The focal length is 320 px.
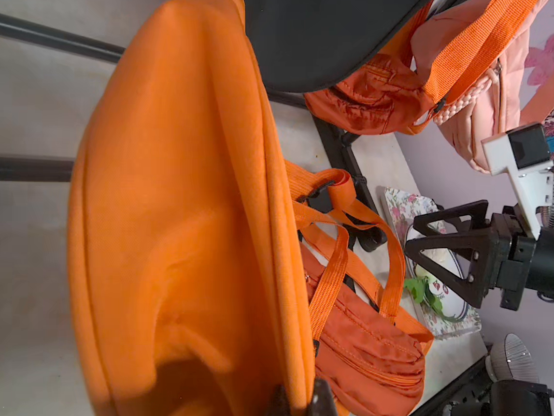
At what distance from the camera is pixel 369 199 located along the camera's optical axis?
0.591 m

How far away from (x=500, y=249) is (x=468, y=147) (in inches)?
8.60

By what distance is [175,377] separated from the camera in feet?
0.327

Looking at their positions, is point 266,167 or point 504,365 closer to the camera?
point 266,167

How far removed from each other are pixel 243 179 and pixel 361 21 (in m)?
0.277

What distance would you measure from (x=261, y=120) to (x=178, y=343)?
2.66 inches

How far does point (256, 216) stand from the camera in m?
0.084

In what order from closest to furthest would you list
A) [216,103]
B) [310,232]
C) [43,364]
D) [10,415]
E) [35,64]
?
[216,103], [10,415], [43,364], [35,64], [310,232]

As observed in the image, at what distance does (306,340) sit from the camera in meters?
0.080

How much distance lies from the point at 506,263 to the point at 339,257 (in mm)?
194

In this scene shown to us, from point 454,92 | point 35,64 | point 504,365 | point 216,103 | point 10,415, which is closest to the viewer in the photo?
point 216,103

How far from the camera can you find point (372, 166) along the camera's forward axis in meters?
0.678

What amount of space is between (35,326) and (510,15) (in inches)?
19.14

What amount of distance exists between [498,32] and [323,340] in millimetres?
338

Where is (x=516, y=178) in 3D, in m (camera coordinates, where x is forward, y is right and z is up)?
(0.272, 0.209, 0.024)

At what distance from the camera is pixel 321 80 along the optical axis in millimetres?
324

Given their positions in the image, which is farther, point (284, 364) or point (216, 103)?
point (216, 103)

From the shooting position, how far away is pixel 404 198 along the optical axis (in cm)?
69.5

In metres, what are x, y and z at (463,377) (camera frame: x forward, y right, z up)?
(0.550, 0.334, -0.282)

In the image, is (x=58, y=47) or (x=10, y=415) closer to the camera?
(x=10, y=415)

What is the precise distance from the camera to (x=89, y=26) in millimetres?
428

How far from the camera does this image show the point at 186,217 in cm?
10.1

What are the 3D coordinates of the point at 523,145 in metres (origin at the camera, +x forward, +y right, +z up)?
(0.269, 0.212, 0.050)
